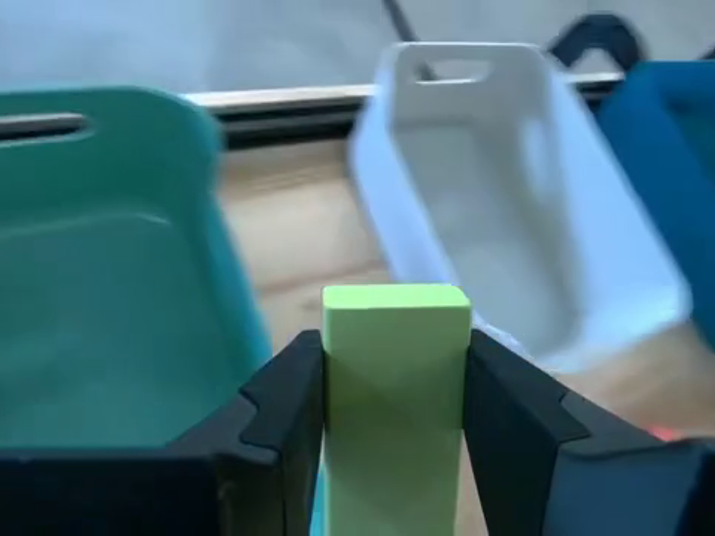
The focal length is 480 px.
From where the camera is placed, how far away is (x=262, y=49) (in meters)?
1.475

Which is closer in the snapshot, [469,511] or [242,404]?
[242,404]

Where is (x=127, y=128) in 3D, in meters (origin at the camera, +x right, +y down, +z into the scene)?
(-0.100, -0.060, 0.207)

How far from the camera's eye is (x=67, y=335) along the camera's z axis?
21.9 centimetres

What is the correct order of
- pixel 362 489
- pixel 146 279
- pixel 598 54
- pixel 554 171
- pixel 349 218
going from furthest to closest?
pixel 598 54 → pixel 554 171 → pixel 349 218 → pixel 146 279 → pixel 362 489

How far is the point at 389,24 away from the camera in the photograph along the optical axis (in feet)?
5.755

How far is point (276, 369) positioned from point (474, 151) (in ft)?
1.060

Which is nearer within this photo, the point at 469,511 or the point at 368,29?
the point at 469,511

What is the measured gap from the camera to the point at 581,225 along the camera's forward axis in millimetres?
328

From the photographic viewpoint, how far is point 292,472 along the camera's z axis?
0.241 ft

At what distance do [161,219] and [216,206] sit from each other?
5.1cm

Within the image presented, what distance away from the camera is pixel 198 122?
20.3cm

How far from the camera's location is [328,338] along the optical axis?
91 mm

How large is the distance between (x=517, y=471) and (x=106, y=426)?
19.8 cm

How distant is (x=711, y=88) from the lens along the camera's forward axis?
0.497 metres

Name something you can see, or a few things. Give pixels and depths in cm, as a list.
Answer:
- yellow-green block [393, 390]: 9.4 cm

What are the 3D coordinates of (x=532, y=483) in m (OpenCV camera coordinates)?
(0.024, 0.030, 0.067)

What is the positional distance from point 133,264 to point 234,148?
95 millimetres
